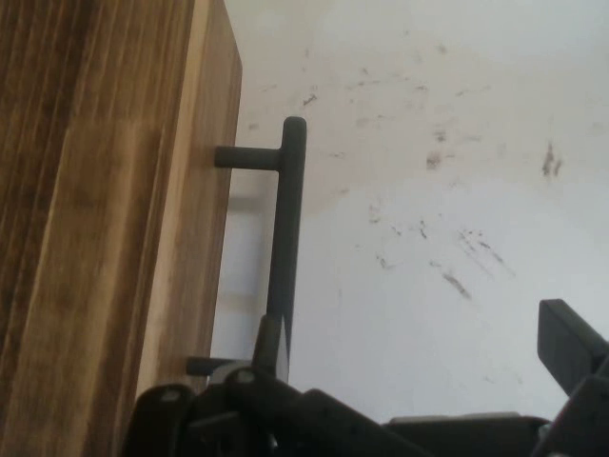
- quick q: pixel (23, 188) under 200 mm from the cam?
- no
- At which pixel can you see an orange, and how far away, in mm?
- No orange in view, so I can't say.
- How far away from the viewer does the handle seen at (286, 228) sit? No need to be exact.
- 338 mm
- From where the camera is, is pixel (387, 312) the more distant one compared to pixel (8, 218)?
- yes
